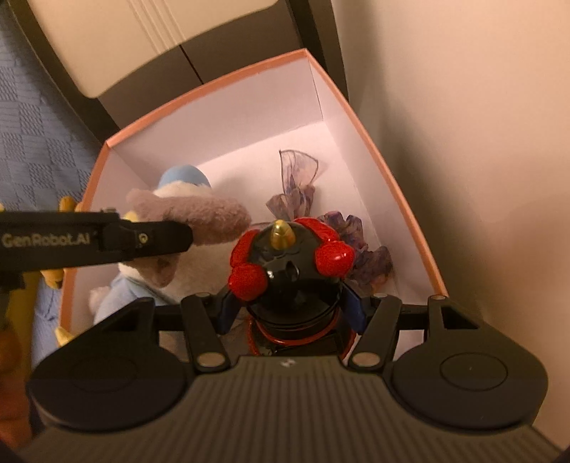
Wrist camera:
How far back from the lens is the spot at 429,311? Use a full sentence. Along the camera's viewing axis, the spot at 429,311 is 7.8 centimetres out.
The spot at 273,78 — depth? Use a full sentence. The distance between the lens and the spot at 273,78 is 29.8 centimetres.
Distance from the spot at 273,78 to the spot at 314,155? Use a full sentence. The direct distance between the spot at 314,155 and the spot at 273,78 works out to 11.4 centimetres.
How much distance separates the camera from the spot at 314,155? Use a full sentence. Measured from the camera, the spot at 314,155 is 33.5 centimetres away.
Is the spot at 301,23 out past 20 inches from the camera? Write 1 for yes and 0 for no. 0
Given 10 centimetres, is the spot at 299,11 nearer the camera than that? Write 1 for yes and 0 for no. 0
